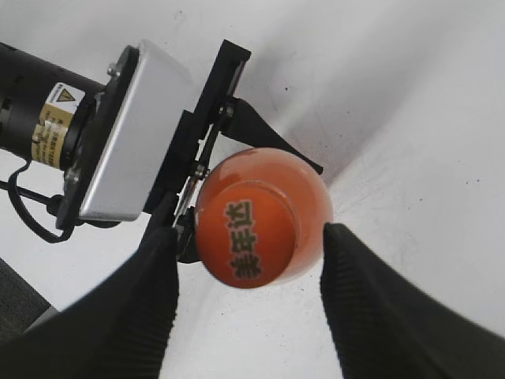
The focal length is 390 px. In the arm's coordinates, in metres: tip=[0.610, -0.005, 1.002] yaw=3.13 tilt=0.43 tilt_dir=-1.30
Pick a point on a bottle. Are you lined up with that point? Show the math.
Bottle: at (263, 208)
Where the gripper would land: (250, 256)
Gap right in the picture ≈ 0.005 m
Gap up in the picture ≈ 0.016 m
Picture right, in the arm's axes = (cos(yaw), sin(yaw)) = (cos(3.13), sin(3.13)) = (-1.000, 0.012)
Picture up, in the arm's axes = (-sin(yaw), cos(yaw)) = (-0.012, -1.000)
Move = gap right × picture right + gap up × picture up = 0.005 × (-1.000, 0.012) + 0.016 × (-0.012, -1.000) = (-0.005, -0.016) m
New position = tip + move = (0.610, -0.005) + (-0.005, -0.016) = (0.605, -0.021) m
Length of the move = √((-0.005)² + (-0.016)²) = 0.017 m
Lined up (within 0.02 m)? 0.017 < 0.02, so yes
